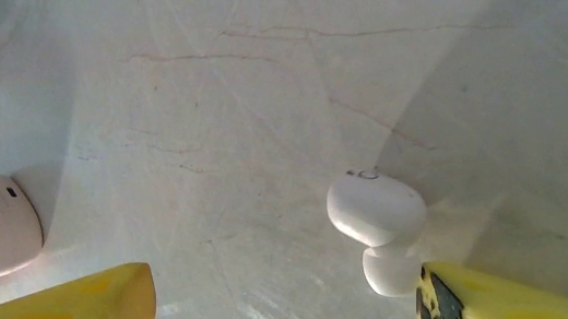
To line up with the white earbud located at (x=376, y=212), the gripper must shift right.
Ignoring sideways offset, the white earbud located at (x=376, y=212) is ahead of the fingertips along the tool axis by 0.006 metres.
